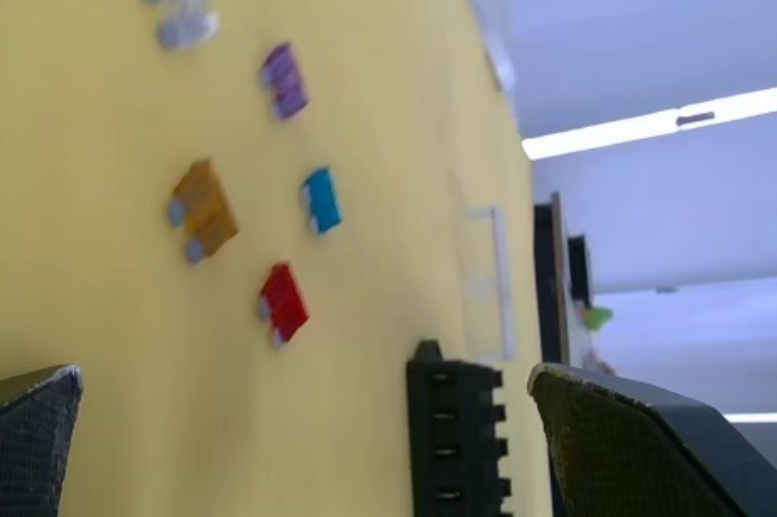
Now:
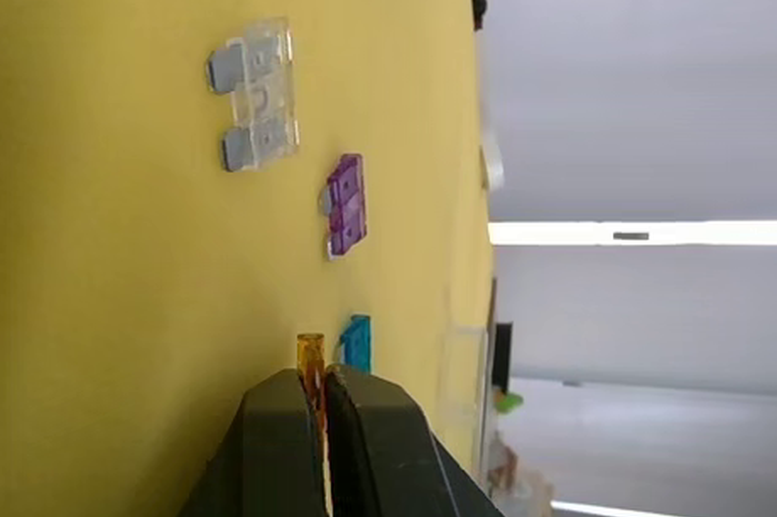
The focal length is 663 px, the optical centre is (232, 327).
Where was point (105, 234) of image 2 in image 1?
[29, 46]
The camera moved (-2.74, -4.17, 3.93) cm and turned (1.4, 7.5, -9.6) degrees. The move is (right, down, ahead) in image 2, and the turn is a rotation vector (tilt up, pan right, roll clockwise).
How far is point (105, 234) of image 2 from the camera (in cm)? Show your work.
In image 1: (29, 46)
Lens distortion: small
With the camera's turn undone = (29, 46) rotated by (-1.4, -7.5, 9.6) degrees = (-16, 14)
Shift in y = 14 - 234 = -220 px
Pixels from centre = 14 - 327 = -313 px
Depth = (focal length * move down - pixels from centre * move ahead) / shift = (663 * (-4.17) - (-313) * 3.93) / (-220) = (-2764.71 - (-1230.09)) / (-220) = -1534.62 / (-220) = 7.0 cm
